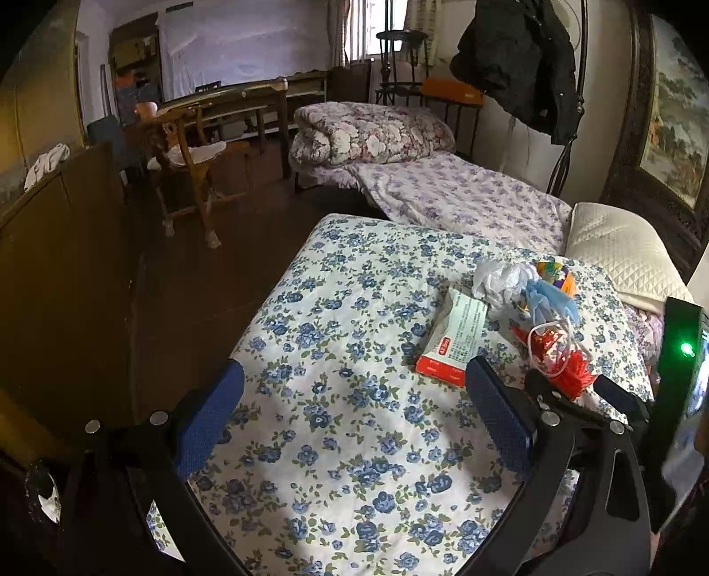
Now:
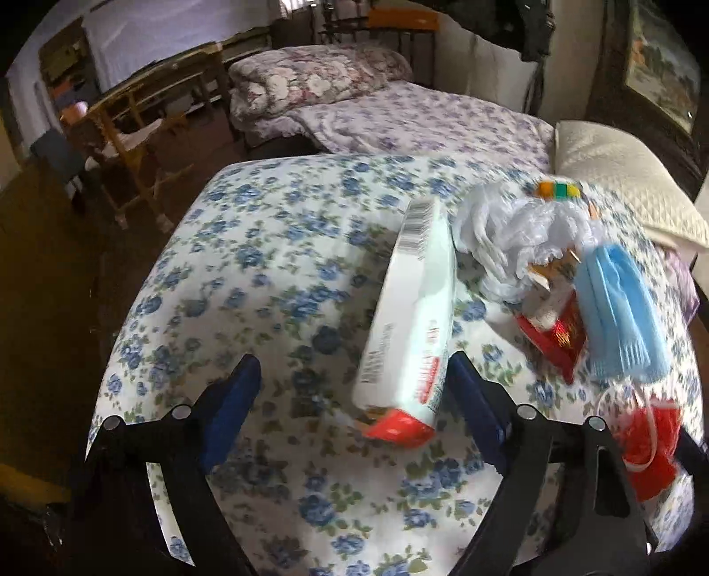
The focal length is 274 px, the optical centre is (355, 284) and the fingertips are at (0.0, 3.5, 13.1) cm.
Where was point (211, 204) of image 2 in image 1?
[329, 241]
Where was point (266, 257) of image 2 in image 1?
[378, 283]
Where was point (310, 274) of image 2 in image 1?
[407, 297]
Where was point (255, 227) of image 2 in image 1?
[367, 264]
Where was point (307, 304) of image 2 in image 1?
[407, 311]
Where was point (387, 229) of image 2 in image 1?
[448, 279]
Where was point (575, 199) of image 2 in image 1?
[558, 273]
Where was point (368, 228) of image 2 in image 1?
[437, 277]
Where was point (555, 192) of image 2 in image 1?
[546, 267]
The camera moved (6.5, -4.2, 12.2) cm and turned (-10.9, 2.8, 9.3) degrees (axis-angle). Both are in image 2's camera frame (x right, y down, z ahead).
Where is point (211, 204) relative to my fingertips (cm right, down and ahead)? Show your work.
In image 1: (329, 241)
Lens distortion: too large to triangulate
Depth ≈ 21.3 cm
Right of the camera ≈ -12.9 cm
Down from the camera ≈ -7.1 cm
From the fingertips = (right, down, depth) − fingertips = (-12.9, -7.1, 21.3) − (0.0, 3.5, 13.1) = (-12.9, -10.6, 8.2) cm
Between the fingers? no
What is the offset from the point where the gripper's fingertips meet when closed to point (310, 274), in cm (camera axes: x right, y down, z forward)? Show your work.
In image 1: (407, 297)
Lens distortion: small
Without the rotation = (407, 297) rotated by (10.9, -2.8, -9.3) degrees = (391, 237)
Disparity in x = 391 − 310 = 81 px
Pixels from centre = 391 − 355 = 36 px
Depth = (focal length × move right − pixels from centre × move ahead) / disparity = (274 × 6.5 − 36 × 12.2) / 81 = (1781 − 439.2) / 81 = 1341.8 / 81 = 16.6 cm
Right of the camera = (x − centre x) × depth / focal length = (310 − 355) × 16.6 / 274 = -2.7 cm
Down from the camera = (y − centre y) × depth / focal length = (274 − 284) × 16.6 / 274 = -0.6 cm
From the fingertips = (right, down, depth) − fingertips = (-2.7, -0.6, 16.6) − (0.0, 3.5, 13.1) = (-2.7, -4.1, 3.5) cm
Between the fingers? no
